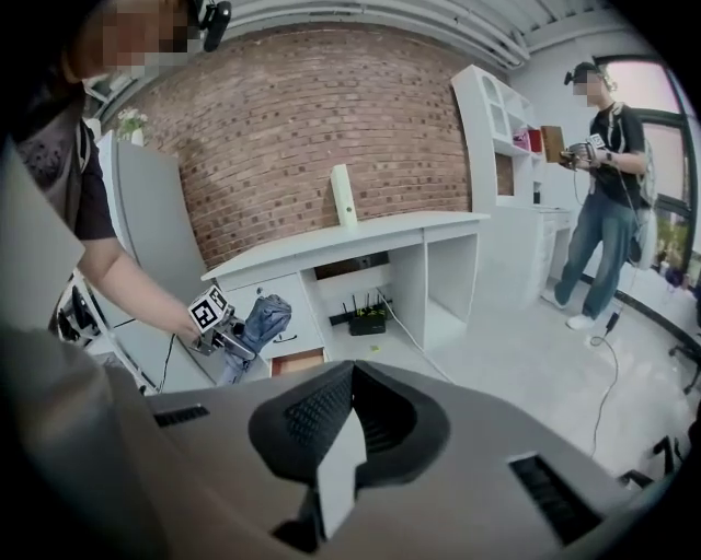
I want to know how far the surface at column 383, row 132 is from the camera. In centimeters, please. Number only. 91.0
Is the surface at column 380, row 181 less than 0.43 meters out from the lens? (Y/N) N
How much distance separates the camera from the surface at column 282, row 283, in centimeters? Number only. 58.7
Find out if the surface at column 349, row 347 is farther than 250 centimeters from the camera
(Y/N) N
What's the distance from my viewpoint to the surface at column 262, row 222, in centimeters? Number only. 97.2
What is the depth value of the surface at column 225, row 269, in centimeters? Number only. 48.7
